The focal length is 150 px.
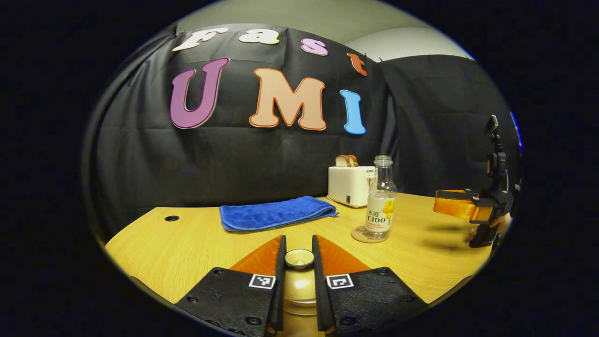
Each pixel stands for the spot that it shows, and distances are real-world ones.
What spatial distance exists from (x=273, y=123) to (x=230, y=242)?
1.582ft

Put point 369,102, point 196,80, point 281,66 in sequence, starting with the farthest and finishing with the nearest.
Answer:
point 369,102 > point 281,66 > point 196,80

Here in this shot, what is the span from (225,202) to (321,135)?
0.509 metres

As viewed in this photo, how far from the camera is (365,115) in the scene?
0.723m

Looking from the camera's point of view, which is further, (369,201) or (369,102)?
(369,102)

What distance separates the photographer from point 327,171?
655 millimetres

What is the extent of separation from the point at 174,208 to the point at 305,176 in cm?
57.6

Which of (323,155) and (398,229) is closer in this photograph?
(398,229)

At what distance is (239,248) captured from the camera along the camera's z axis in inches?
9.64

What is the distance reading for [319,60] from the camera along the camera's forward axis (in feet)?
2.060

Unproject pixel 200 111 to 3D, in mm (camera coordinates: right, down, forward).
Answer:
(-341, -234, 401)

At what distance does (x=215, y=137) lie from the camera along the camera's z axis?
1.577ft

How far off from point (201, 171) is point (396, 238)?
0.641 m

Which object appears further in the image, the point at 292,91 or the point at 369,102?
the point at 369,102

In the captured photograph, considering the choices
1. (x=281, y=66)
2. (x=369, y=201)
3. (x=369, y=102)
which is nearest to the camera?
(x=369, y=201)

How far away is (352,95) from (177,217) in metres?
1.003

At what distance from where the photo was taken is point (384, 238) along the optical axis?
9.84 inches

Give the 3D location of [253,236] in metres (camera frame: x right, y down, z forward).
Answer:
(-0.104, 0.172, 0.304)

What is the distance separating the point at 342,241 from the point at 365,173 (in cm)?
28.6

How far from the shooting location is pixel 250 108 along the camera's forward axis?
512 mm

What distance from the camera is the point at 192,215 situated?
1.271ft

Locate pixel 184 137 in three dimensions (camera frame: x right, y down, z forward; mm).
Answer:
(-433, -141, 429)

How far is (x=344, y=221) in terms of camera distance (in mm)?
385
